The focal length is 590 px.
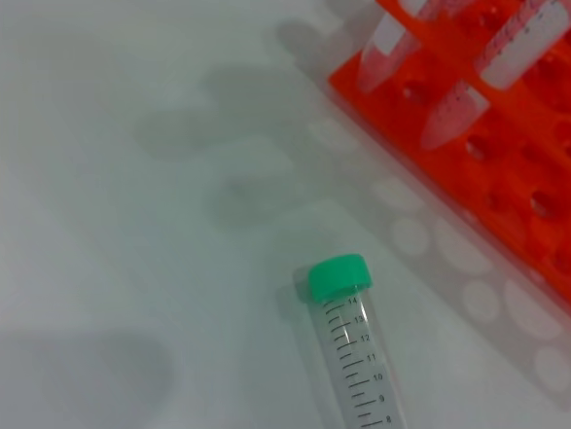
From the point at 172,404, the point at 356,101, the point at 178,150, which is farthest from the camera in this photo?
the point at 356,101

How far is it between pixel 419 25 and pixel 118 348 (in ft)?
0.474

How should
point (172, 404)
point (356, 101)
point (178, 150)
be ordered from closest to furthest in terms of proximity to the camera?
point (172, 404) < point (178, 150) < point (356, 101)

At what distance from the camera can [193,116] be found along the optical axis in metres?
0.222

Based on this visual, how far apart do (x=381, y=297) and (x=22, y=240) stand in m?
0.122

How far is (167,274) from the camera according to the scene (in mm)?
193

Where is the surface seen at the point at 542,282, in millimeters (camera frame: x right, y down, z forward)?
(103, 27, 243)

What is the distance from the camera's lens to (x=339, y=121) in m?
0.245

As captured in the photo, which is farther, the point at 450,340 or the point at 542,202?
the point at 542,202

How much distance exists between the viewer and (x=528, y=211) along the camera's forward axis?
9.65 inches

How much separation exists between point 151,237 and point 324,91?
9.9 cm

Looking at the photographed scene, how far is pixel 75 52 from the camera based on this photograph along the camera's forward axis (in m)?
0.217

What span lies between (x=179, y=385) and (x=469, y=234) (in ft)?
0.427

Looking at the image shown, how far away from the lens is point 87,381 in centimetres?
17.2

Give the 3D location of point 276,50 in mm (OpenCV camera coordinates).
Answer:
(-4, -69, 249)

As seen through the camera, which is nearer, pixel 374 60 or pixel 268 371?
pixel 268 371

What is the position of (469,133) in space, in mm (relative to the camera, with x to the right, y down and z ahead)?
(78, -34, 253)

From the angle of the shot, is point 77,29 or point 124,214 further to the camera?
point 77,29

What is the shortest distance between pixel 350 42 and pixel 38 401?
0.623ft

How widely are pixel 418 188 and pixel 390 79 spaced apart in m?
0.047

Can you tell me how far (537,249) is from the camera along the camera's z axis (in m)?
0.239

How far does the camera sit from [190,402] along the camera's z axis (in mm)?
178

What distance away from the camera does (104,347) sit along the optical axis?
177mm
